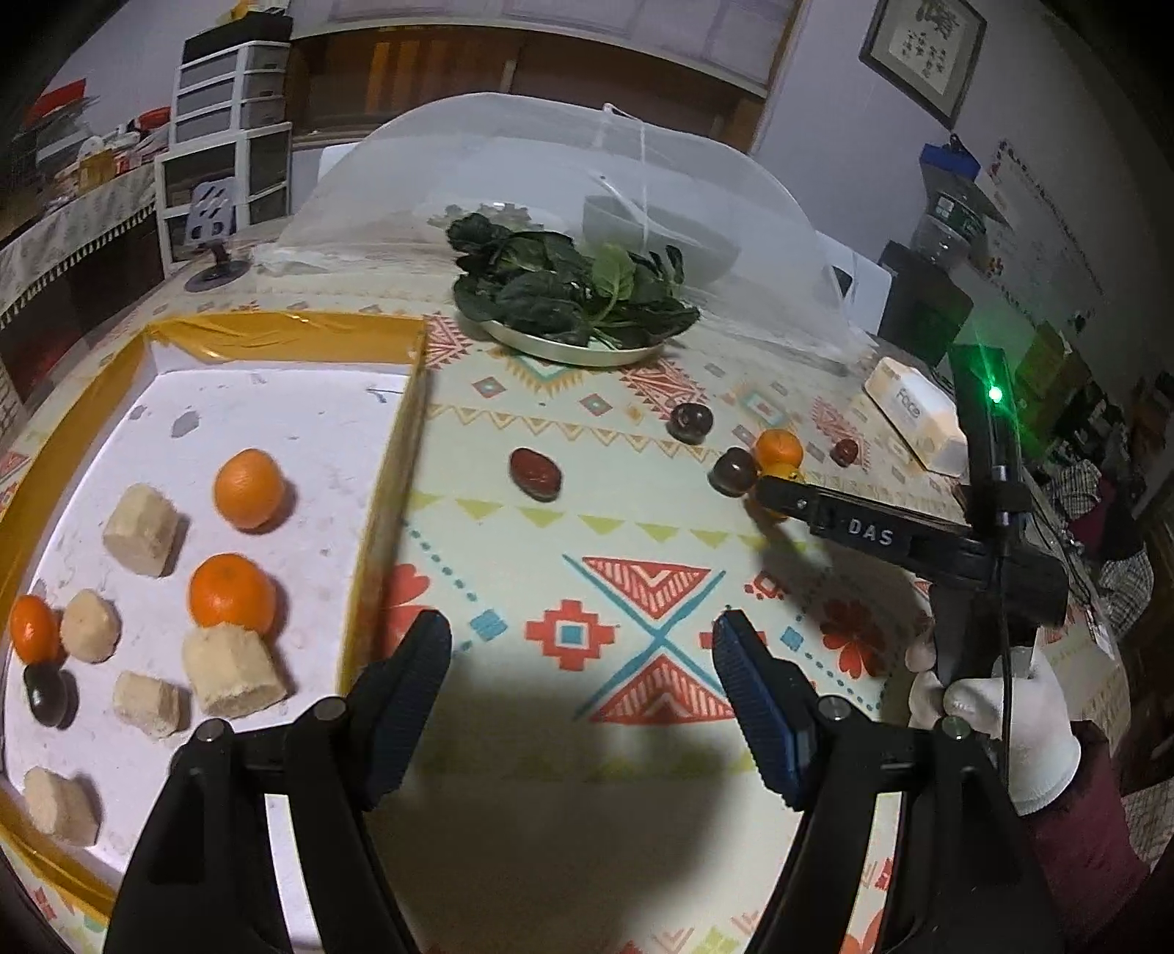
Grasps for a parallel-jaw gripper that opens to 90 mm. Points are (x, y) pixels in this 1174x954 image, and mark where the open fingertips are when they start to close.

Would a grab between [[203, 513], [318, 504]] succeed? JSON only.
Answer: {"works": true}

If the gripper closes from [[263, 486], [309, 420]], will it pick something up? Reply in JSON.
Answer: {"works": false, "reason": "finger_hits_object"}

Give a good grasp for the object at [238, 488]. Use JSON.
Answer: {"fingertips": [[206, 538], [307, 483]]}

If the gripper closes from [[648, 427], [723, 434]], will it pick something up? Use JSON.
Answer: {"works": true}

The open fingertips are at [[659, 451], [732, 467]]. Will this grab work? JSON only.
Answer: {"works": false, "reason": "misses"}

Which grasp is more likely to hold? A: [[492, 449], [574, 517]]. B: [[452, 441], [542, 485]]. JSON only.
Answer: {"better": "A", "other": "finger_hits_object"}

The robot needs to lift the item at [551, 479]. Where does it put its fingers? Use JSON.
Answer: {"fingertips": [[490, 459], [578, 499]]}

